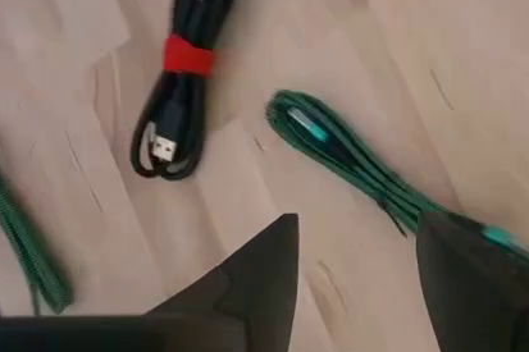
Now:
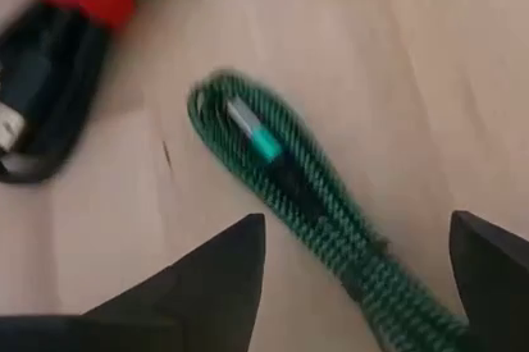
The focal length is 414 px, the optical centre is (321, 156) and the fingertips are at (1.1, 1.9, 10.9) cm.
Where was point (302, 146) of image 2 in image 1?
[340, 130]
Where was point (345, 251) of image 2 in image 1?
[374, 184]
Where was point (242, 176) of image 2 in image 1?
[308, 152]
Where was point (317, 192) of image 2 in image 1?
[353, 155]
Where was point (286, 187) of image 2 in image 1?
[334, 154]
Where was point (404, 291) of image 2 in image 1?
[412, 200]
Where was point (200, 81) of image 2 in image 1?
[269, 100]
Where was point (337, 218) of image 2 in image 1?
[367, 166]
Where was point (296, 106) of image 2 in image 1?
[330, 104]
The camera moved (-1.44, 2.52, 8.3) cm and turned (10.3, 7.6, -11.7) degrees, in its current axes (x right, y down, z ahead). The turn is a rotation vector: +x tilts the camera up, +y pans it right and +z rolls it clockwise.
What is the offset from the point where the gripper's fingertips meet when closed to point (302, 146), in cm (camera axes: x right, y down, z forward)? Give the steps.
Same point in image 1: (340, 130)
Lens distortion: small
With the camera's turn undone = (340, 130) rotated by (-10.3, -7.6, 11.7) degrees = (282, 203)
Parallax in y = 203 - 146 = 57 px
Pixels from centre = 203 - 156 = 47 px
Depth = (focal length * move down - pixels from centre * move ahead) / parallax = (414 * 2.52 - 47 * 8.3) / 57 = (1043.28 - 390.1) / 57 = 653.18 / 57 = 11.5 cm
Right of the camera = (x - centre x) * depth / focal length = (302 - 321) * 11.5 / 414 = -0.5 cm
Down from the camera = (y - centre y) * depth / focal length = (146 - 156) * 11.5 / 414 = -0.3 cm
From the fingertips = (right, down, depth) - fingertips = (-0.5, -0.3, 11.5) - (1.1, 1.9, 10.9) = (-1.6, -2.2, 0.6) cm
Between the fingers? no
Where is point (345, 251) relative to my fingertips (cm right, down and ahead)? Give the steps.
Same point in image 1: (374, 184)
Lens distortion: small
With the camera's turn undone = (374, 184) rotated by (-10.3, -7.6, 11.7) degrees = (305, 265)
Parallax in x = 305 - 345 = -40 px
Pixels from centre = 305 - 321 = -16 px
Depth = (focal length * move right - pixels from centre * move ahead) / parallax = (414 * (-1.44) - (-16) * 8.3) / (-40) = (-596.16 - (-132.8)) / (-40) = -463.36 / (-40) = 11.6 cm
Right of the camera = (x - centre x) * depth / focal length = (345 - 321) * 11.6 / 414 = 0.7 cm
Down from the camera = (y - centre y) * depth / focal length = (251 - 156) * 11.6 / 414 = 2.7 cm
From the fingertips = (right, down, depth) - fingertips = (0.7, 2.7, 11.6) - (1.1, 1.9, 10.9) = (-0.4, 0.8, 0.7) cm
Between the fingers? yes
